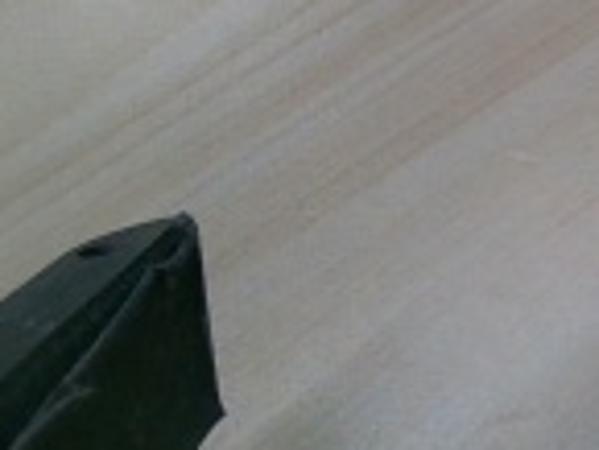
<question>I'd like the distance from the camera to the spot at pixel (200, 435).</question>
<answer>About 9.8 cm</answer>
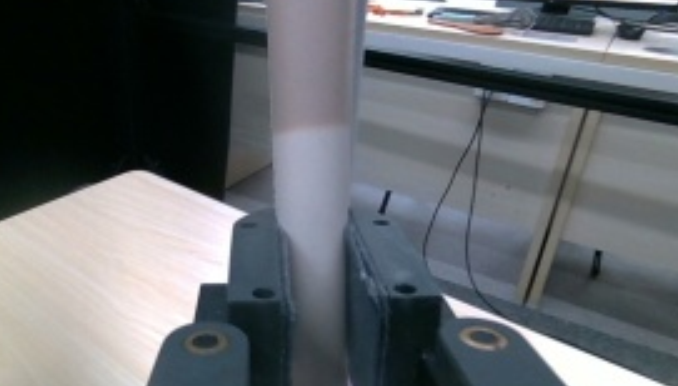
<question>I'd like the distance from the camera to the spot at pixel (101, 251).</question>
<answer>About 58.5 cm</answer>
